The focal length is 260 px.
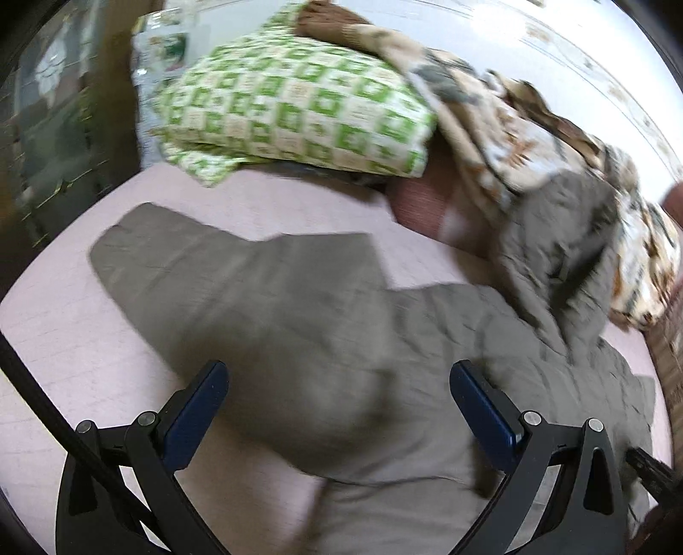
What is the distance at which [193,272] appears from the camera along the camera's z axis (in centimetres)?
24.0

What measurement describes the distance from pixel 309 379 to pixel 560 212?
1.298ft

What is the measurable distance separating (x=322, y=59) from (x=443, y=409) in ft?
1.486

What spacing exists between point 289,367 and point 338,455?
0.064 meters

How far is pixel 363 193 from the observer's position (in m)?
0.448

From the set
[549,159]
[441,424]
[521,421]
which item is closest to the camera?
[521,421]

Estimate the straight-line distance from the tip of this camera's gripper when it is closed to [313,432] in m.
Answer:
0.054

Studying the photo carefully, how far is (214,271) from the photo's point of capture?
24.5 cm

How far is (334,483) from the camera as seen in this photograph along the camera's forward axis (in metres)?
0.144

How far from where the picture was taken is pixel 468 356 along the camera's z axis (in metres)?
0.223

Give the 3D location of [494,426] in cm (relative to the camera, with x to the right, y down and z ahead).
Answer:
(5.0, 4.6, 6.5)

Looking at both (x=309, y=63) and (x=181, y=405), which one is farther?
(x=309, y=63)

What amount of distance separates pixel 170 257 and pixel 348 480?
274 mm

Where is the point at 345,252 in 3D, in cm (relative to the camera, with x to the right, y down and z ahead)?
(0.4, -2.7, 21.2)

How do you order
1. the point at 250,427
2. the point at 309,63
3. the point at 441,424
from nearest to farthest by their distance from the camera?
1. the point at 250,427
2. the point at 441,424
3. the point at 309,63

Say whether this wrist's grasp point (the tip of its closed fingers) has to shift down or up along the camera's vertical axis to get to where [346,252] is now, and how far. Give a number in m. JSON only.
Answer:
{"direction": "up", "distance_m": 0.061}

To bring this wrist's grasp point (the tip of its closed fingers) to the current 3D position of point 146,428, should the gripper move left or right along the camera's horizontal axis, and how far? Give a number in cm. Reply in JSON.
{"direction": "left", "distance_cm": 5.9}

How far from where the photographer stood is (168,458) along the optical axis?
2.05 inches

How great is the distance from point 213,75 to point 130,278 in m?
0.369

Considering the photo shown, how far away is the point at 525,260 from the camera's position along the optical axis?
276 millimetres

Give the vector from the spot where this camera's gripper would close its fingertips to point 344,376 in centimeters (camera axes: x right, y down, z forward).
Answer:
(0.3, 2.0, 2.1)

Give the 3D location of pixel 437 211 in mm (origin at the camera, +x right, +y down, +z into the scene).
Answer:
(167, -126, 417)

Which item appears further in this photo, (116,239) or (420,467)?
(116,239)

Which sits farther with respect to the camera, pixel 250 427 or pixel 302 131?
pixel 302 131

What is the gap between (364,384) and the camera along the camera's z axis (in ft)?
0.498

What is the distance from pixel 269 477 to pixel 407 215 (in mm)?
428

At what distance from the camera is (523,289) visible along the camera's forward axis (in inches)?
10.65
